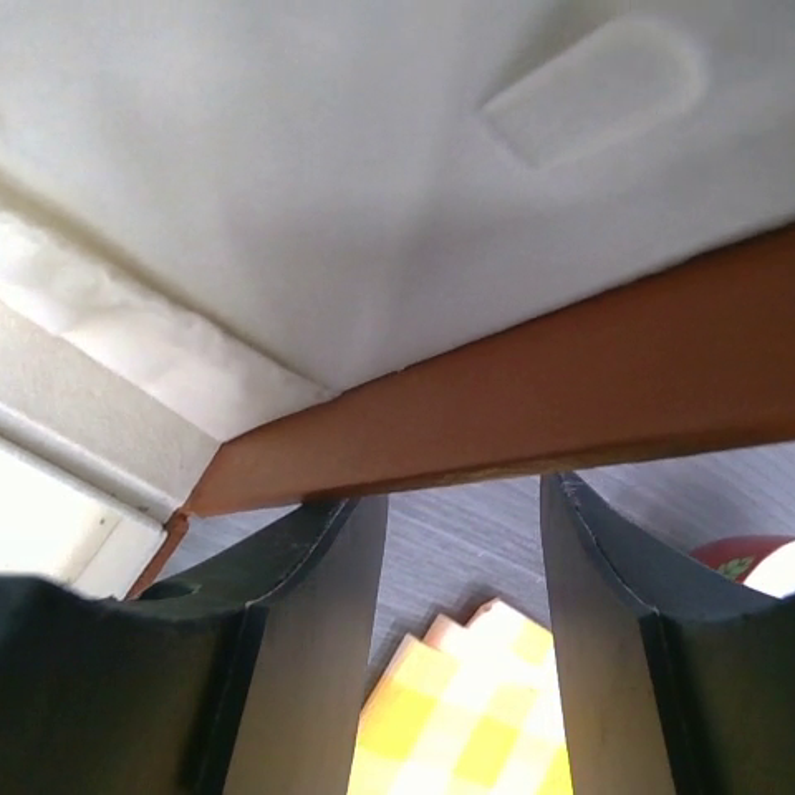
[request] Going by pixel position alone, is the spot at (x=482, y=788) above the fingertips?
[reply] no
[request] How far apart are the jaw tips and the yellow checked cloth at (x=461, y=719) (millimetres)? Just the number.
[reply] 152
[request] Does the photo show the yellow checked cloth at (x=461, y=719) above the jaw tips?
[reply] no
